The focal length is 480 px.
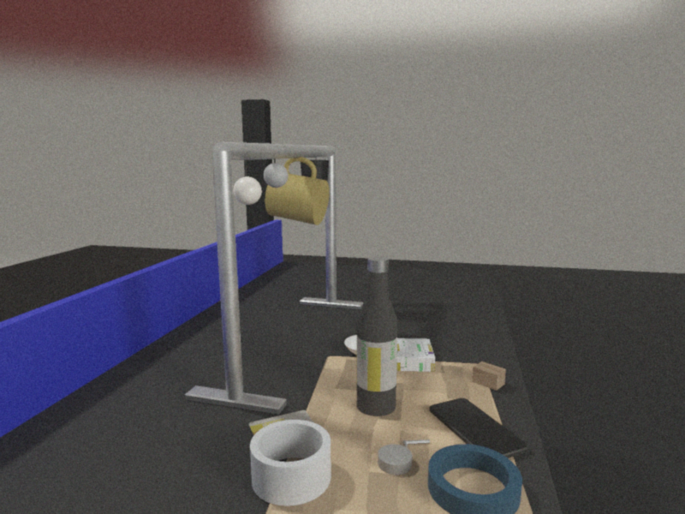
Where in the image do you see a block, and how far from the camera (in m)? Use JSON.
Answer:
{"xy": [488, 375], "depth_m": 0.782}

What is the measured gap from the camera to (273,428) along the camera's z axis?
589 millimetres

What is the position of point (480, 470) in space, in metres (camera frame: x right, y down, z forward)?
(0.169, 0.260, 0.582)

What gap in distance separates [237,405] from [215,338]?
301mm

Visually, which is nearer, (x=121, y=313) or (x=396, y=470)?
(x=396, y=470)

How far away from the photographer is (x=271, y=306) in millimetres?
1215

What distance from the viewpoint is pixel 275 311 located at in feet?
3.857

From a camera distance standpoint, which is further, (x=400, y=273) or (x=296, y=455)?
(x=400, y=273)

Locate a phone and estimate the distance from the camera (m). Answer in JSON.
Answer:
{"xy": [478, 427], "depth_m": 0.660}

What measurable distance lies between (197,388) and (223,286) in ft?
0.635

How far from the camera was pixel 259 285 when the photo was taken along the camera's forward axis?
4.602ft

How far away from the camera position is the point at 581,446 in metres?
1.928

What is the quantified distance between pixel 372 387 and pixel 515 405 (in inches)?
9.04

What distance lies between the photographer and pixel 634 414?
7.103 feet

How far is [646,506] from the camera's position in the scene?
1601 mm

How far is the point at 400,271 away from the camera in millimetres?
1569

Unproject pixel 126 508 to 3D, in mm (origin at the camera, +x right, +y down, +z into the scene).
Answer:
(-238, 277, 526)

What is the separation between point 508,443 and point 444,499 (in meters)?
0.152

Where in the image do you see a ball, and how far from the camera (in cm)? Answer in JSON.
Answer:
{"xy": [276, 175], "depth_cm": 82.1}

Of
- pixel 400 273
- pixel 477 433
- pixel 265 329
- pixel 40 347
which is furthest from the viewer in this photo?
pixel 400 273
